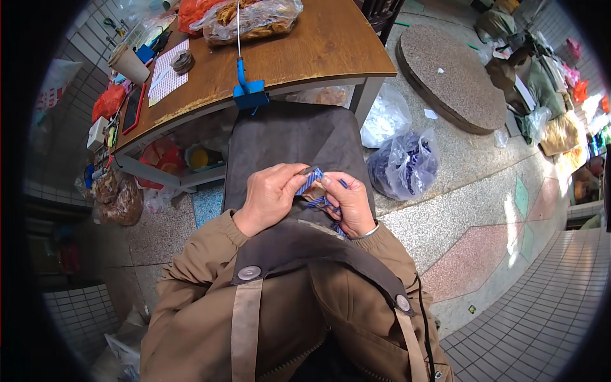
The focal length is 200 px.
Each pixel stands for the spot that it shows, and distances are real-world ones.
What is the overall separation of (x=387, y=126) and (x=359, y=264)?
961 mm

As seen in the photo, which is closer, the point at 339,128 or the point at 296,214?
the point at 296,214

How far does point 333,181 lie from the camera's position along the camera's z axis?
313mm

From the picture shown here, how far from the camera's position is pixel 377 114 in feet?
3.176

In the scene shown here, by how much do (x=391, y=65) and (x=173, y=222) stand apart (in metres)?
1.376

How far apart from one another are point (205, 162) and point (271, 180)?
0.745m

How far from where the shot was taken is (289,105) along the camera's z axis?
0.496m

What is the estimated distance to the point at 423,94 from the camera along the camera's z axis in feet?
3.581

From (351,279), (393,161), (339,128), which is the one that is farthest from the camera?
(393,161)

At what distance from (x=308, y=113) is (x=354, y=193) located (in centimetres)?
29.2

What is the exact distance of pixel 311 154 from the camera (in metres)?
0.512

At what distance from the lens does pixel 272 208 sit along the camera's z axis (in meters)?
0.280

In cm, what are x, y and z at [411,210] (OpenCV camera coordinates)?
(49.6, 11.8, 101.7)

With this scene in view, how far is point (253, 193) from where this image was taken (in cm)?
28.8

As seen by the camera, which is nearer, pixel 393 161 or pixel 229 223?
pixel 229 223

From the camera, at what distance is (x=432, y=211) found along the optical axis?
101.8 cm

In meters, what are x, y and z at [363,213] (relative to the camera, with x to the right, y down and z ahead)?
(0.065, 0.038, 0.308)

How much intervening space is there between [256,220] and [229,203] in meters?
0.195

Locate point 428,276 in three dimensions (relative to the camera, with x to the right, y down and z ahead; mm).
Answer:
(628, 514, 955)

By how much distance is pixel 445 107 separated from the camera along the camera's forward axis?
1011mm

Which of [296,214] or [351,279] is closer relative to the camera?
[351,279]

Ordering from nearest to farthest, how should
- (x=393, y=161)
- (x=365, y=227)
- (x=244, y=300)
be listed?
(x=244, y=300)
(x=365, y=227)
(x=393, y=161)

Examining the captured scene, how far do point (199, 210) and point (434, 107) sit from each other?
64.98 inches
